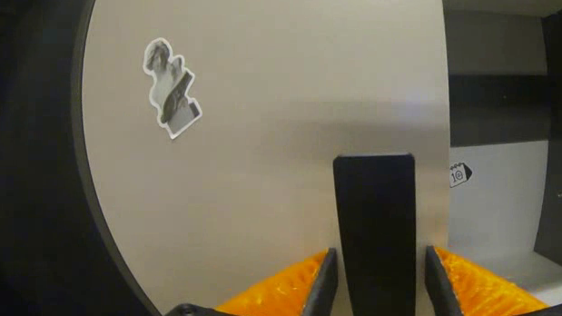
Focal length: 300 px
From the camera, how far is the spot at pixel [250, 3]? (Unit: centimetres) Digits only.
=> 13.7
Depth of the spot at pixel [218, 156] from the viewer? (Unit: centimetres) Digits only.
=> 15.9
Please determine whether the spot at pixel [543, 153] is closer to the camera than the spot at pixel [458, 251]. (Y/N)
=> Y
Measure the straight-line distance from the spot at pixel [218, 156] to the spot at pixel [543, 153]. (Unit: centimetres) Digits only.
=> 45.2
